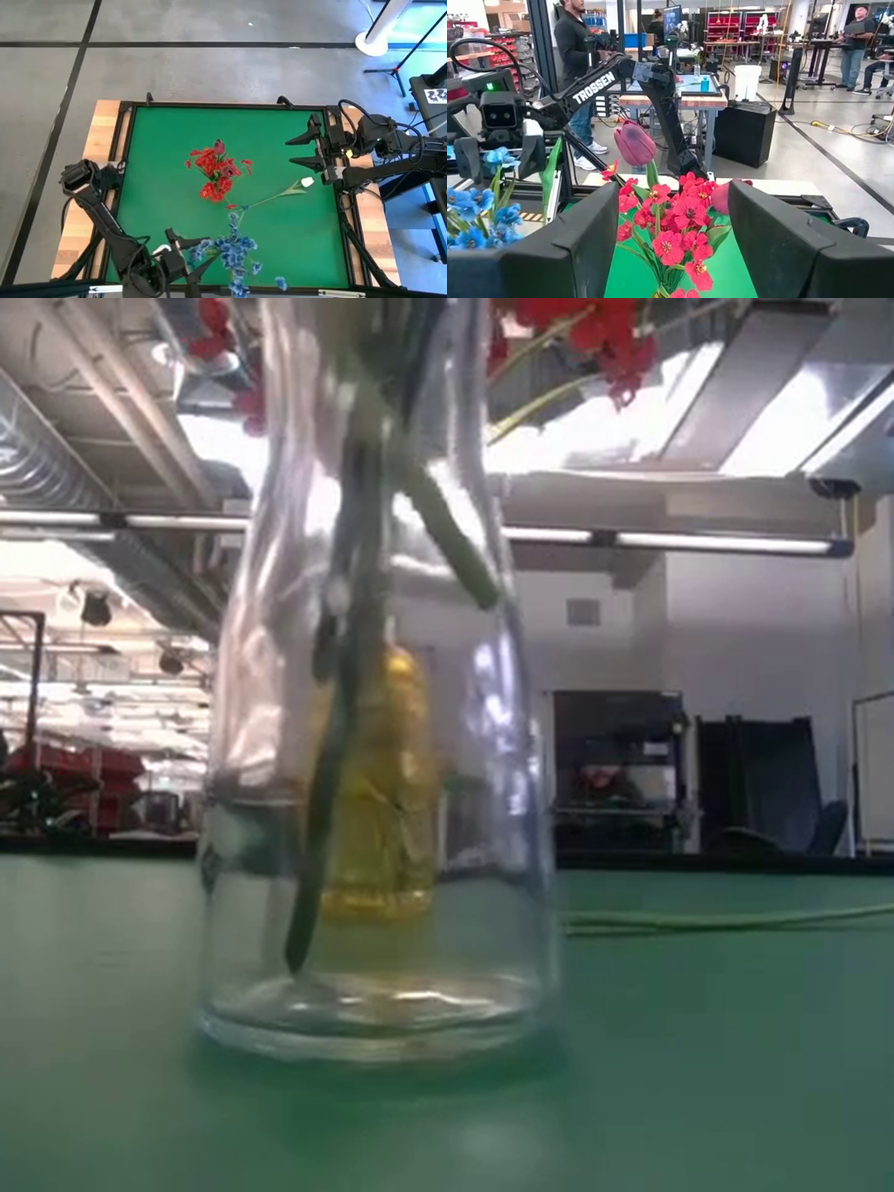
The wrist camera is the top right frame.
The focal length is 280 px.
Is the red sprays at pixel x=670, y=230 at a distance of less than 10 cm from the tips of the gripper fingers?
nope
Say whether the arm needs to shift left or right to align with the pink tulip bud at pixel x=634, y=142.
left
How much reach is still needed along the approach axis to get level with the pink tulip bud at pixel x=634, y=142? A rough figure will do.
approx. 15 cm
